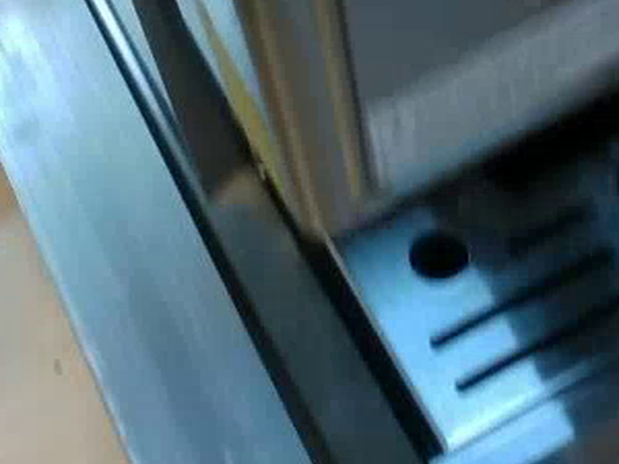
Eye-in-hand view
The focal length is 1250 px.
Q1. Give the depth of the metal rail at [60, 184] relative to the camera. Answer in m.
A1. 0.432 meters

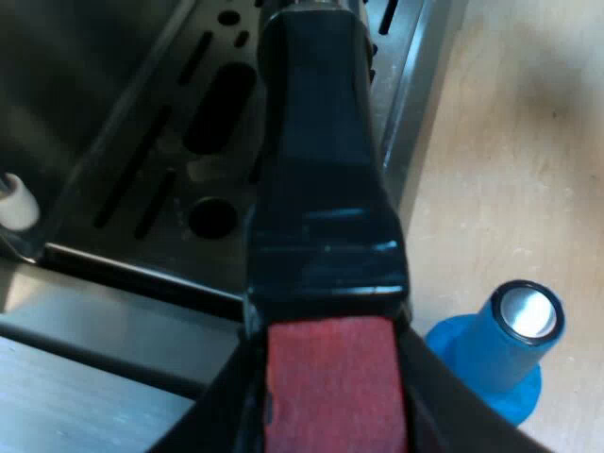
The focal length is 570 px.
Q2. Give the depth of the tamper at [505, 354] relative to the camera. Answer in m.
A2. 0.194 meters

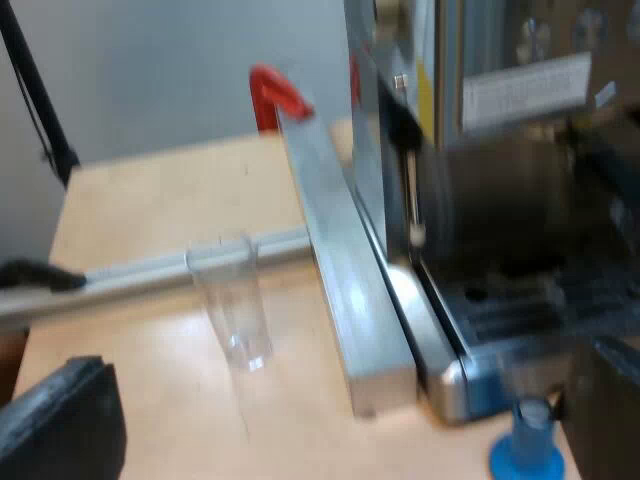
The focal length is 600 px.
Q3. Give the depth of the red clamp at [275, 94] relative to the camera. Answer in m.
A3. 0.773 meters

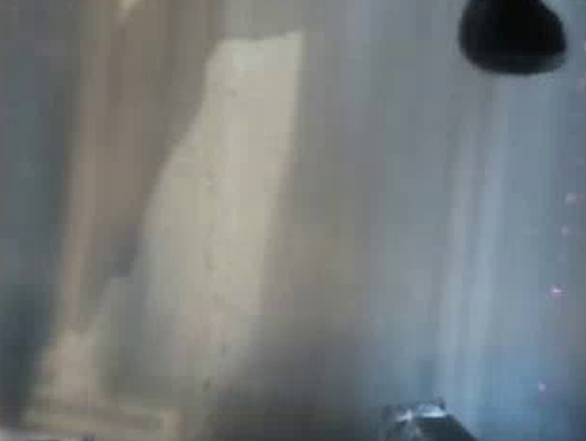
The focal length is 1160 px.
Q4. Give the depth of the spot at [474, 354] relative to the camera. Answer in m.
A4. 0.231 meters

